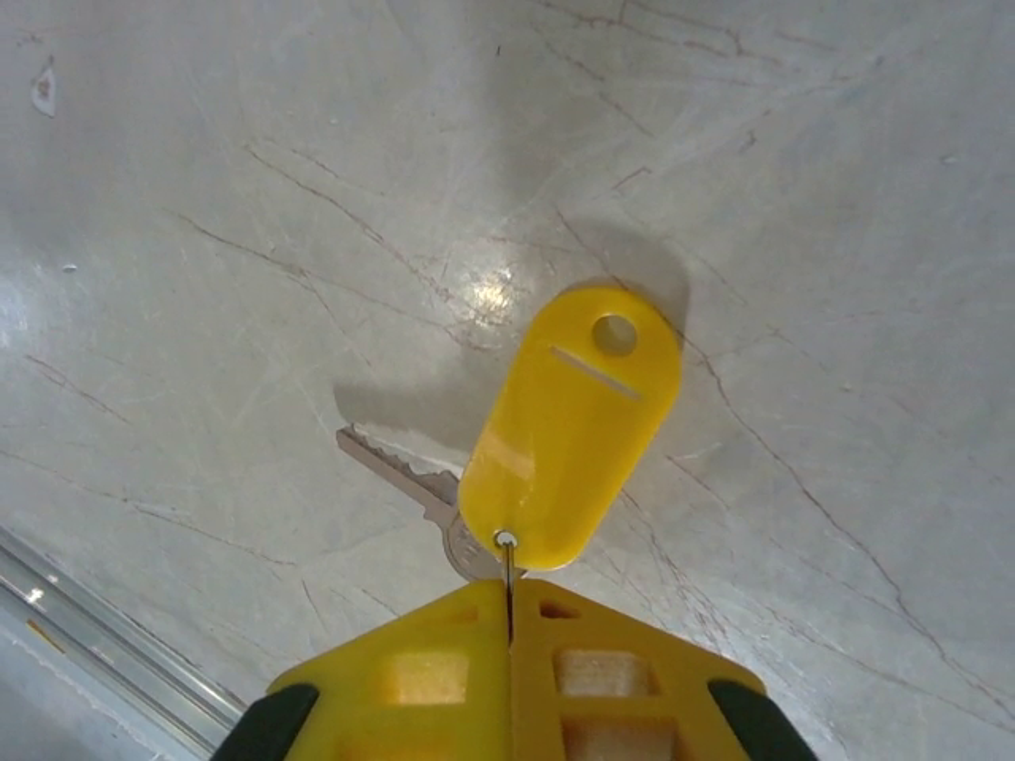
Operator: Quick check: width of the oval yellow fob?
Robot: 21 millimetres
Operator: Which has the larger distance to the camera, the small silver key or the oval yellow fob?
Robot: the small silver key
